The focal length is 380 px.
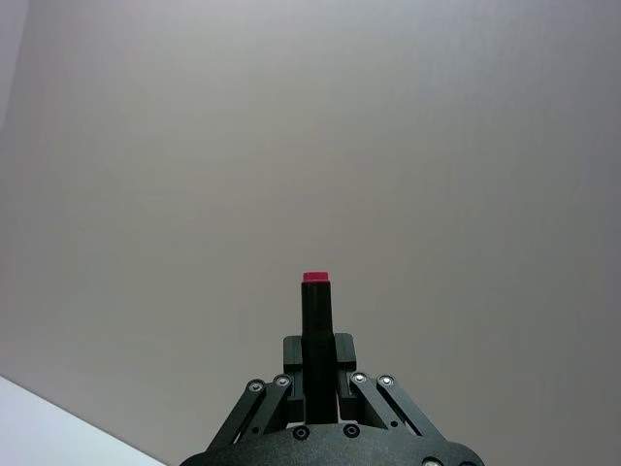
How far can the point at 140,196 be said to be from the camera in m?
0.493

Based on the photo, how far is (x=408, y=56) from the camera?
367 millimetres

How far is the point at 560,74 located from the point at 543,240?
138 millimetres

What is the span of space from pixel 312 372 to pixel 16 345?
2.057 ft

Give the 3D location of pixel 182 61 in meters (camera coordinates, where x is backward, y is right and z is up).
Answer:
(-0.481, -0.158, 0.218)

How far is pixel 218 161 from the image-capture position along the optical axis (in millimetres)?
448

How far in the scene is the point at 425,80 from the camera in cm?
35.8

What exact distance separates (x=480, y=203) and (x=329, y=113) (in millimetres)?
174

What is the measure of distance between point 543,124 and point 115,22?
0.562 meters

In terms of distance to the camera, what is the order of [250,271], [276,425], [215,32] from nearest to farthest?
[276,425] < [250,271] < [215,32]

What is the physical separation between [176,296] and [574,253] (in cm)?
40.4

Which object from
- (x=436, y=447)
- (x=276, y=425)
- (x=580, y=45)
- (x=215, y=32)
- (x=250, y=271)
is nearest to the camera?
(x=436, y=447)

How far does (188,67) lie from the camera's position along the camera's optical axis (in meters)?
0.477

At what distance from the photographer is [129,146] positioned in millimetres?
509

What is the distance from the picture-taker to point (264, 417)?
0.116 metres

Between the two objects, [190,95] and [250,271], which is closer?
[250,271]

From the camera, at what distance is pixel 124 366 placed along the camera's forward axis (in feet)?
1.578

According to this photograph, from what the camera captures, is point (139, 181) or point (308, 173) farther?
point (139, 181)

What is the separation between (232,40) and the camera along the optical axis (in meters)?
0.453

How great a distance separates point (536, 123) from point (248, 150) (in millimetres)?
282

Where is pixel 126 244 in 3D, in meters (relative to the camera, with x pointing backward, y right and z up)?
(-0.497, -0.237, -0.014)

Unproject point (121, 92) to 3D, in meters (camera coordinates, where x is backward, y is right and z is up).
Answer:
(-0.523, -0.257, 0.194)

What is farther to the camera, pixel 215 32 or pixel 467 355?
pixel 215 32
